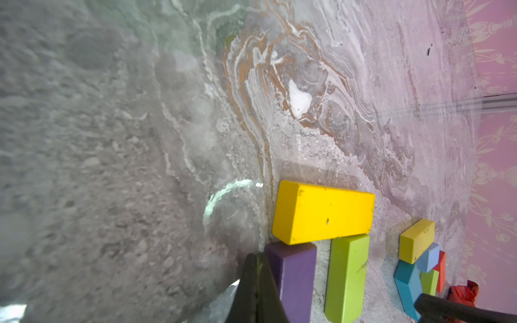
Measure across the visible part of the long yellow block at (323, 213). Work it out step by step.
True span ≈ 2.9 cm
Opposite edges: (320, 239), (327, 187)
Span in the image = √((327 − 320)² + (239 − 187)²) = 52 px
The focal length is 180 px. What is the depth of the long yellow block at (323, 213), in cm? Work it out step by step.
Depth = focal length × true span / span in the image = 180 × 2.9 / 52 = 10.0 cm
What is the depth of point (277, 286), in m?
0.09
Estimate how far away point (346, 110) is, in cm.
14.0
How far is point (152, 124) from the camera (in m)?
0.07
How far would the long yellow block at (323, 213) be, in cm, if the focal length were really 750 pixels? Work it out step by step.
Depth = focal length × true span / span in the image = 750 × 2.9 / 52 = 41.8 cm
